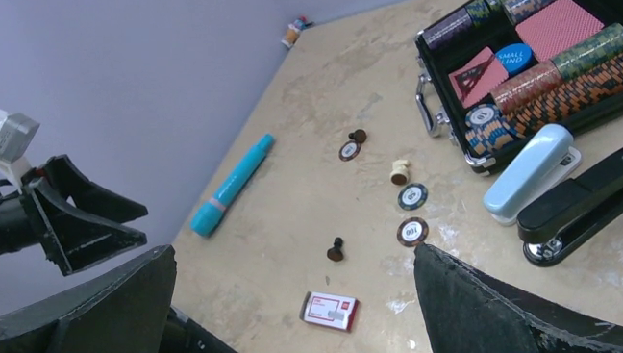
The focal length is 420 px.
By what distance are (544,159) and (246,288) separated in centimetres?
43.9

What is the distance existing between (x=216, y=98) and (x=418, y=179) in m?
0.58

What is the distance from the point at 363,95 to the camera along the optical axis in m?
0.73

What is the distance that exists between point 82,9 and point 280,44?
464mm

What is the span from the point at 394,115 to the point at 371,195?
144mm

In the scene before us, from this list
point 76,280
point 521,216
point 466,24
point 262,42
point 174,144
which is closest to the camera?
point 521,216

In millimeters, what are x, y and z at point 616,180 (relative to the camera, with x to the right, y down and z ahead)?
(261, 4, 364)

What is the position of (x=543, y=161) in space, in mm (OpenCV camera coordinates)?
(223, -14, 410)

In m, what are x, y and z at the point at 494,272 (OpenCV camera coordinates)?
(0.185, 0.098, 0.423)

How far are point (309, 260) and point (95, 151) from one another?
1.647 ft

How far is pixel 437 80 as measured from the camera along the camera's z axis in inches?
22.73

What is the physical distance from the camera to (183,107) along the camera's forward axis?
36.31 inches

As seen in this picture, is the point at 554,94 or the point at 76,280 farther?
the point at 76,280

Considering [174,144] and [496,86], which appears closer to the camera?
[496,86]

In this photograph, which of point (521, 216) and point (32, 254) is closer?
point (521, 216)

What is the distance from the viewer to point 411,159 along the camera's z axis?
1.909 ft

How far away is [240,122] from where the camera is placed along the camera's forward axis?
1.02 meters

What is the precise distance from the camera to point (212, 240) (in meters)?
0.77

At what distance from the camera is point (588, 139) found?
0.45 m

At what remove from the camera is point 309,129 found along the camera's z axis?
2.559 feet

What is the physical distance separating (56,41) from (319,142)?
0.51 meters

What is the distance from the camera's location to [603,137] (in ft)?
1.44

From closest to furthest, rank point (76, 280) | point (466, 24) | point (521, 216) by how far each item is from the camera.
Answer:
point (521, 216) < point (466, 24) < point (76, 280)
